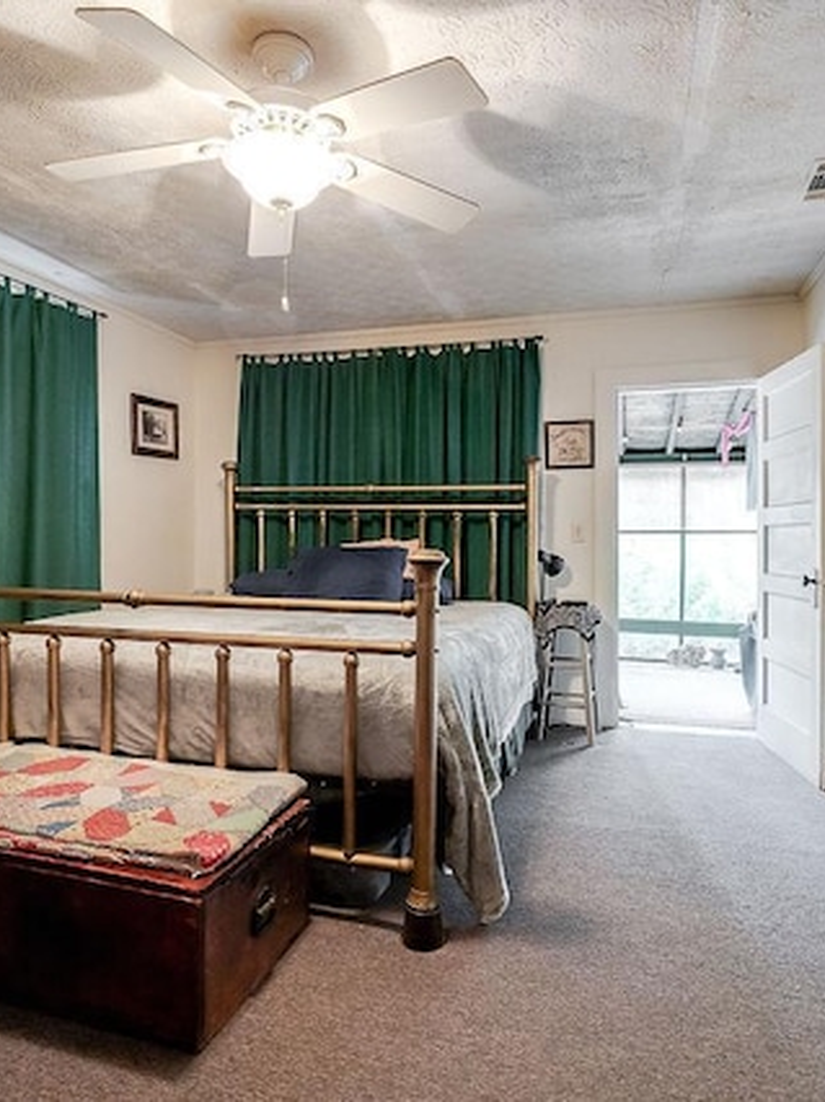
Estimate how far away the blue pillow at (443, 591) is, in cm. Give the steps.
Opposite edges: (401, 590), (455, 590)
Physical size ≈ 29.8 cm
Size in the image = 455 - 401 = 54 px
Focal length ≈ 680 px
Distance = focal length * physical size / size in the image = 680 * 29.8 / 54 = 375.3 cm
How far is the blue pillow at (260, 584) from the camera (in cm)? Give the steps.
Opposite edges: (231, 582), (292, 582)
Physical size ≈ 32.9 cm
Size in the image = 292 - 231 = 61 px
Distance = focal length * physical size / size in the image = 680 * 32.9 / 61 = 366.8 cm
